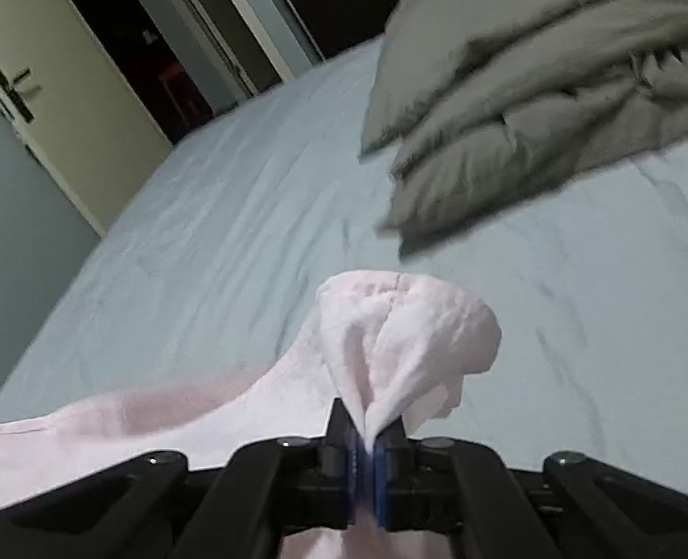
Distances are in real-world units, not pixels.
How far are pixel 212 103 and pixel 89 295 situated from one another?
9.750ft

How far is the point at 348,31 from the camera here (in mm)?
2460

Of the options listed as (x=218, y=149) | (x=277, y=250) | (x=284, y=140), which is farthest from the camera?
(x=218, y=149)

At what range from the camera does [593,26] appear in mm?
580

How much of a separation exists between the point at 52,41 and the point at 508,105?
94.37 inches

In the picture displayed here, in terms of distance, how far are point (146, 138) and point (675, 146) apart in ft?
8.61

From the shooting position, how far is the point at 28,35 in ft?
7.11

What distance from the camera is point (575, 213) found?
1.913 ft

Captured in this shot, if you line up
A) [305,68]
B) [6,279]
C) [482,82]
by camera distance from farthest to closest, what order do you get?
[305,68], [6,279], [482,82]

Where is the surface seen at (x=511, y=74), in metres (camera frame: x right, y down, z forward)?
(0.184, -0.227, 0.623)

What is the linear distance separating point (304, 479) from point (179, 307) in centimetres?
83.8

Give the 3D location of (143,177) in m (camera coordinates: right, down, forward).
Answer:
(-0.936, -0.468, 2.670)

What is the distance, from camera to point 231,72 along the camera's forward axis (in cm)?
374.0

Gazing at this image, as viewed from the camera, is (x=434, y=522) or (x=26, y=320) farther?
(x=26, y=320)

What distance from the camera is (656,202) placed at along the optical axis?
1.728 feet

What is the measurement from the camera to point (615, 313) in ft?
1.51

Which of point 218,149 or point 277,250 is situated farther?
point 218,149

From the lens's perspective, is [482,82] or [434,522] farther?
[482,82]

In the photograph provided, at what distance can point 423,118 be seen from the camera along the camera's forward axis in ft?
2.36

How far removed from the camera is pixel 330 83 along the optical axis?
1406mm

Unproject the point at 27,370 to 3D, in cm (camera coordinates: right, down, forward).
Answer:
(-62.4, 18.0, 106.1)

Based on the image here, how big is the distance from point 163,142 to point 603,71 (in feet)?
8.69

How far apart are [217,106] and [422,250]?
3.51 m
